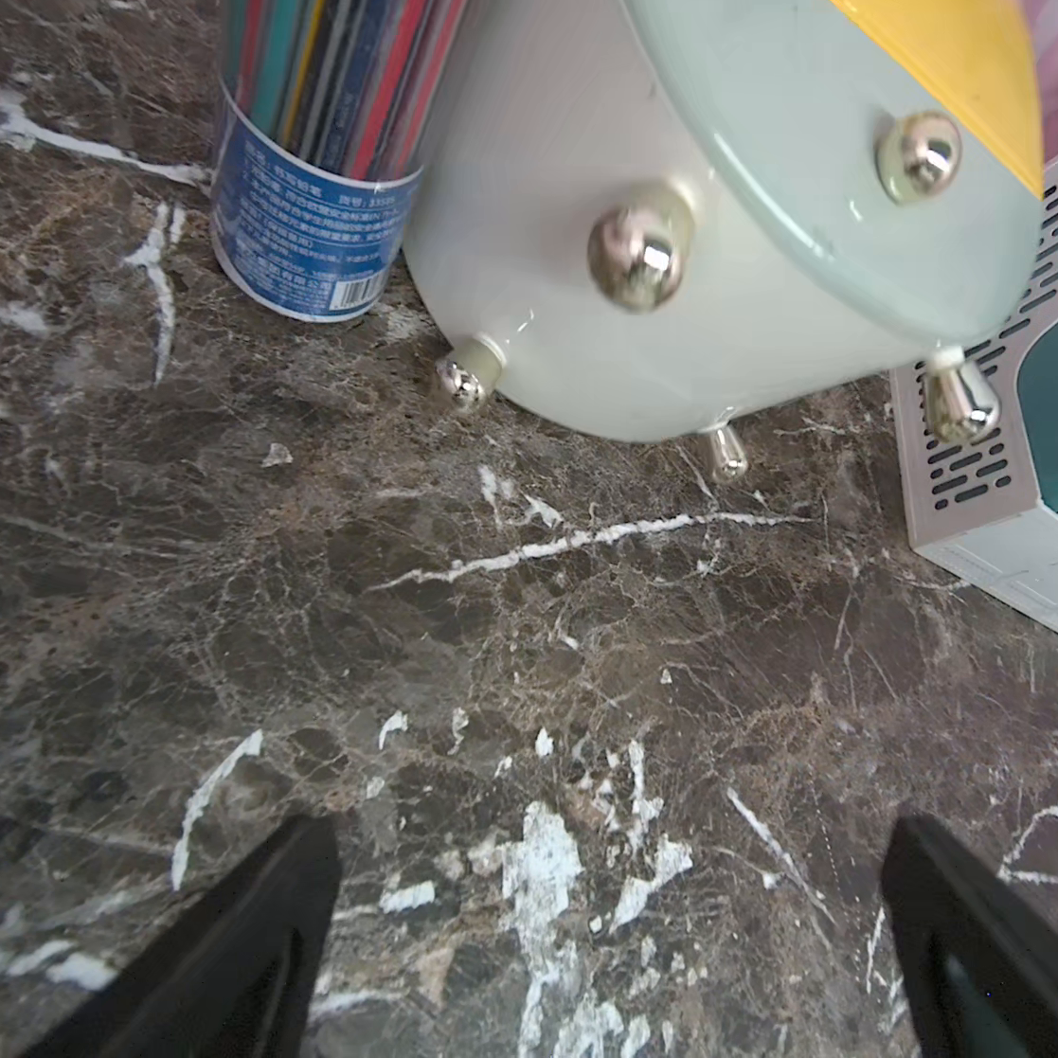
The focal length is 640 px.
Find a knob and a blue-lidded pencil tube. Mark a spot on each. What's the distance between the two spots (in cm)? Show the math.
Knob: pixel (640, 239), depth ≈ 16.2 cm
Blue-lidded pencil tube: pixel (343, 9), depth ≈ 15.6 cm
Offset in the image plane ≈ 8.8 cm
Depth offset = 16.2 − 15.6 = 0.6 cm
Distance = √(offset in the image plane² + depth offset²) = √(8.8² + 0.6²) = 8.8 cm
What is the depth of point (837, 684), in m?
0.372
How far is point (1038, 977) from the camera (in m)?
0.066
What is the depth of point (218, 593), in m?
0.211
